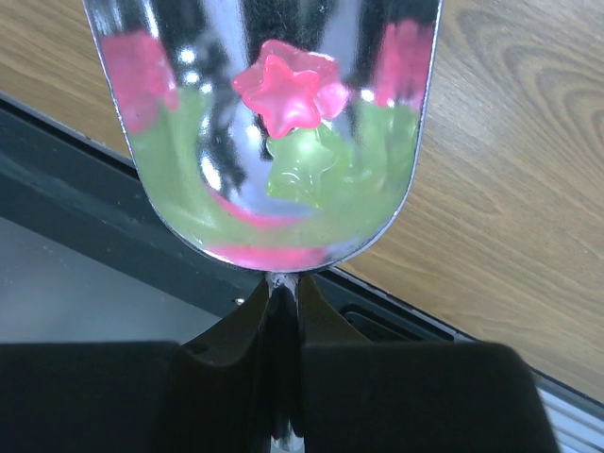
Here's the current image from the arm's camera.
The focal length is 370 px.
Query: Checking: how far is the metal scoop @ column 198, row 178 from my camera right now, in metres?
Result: That's 0.097 m.
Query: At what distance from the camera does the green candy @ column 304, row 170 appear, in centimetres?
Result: It's 9.5 cm away.
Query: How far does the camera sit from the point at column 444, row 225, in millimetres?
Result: Its depth is about 257 mm.
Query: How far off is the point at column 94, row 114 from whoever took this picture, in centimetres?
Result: Somewhere near 24.7 cm.
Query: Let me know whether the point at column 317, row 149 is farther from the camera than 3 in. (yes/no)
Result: Yes
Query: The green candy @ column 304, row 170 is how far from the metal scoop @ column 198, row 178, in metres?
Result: About 0.028 m apart.
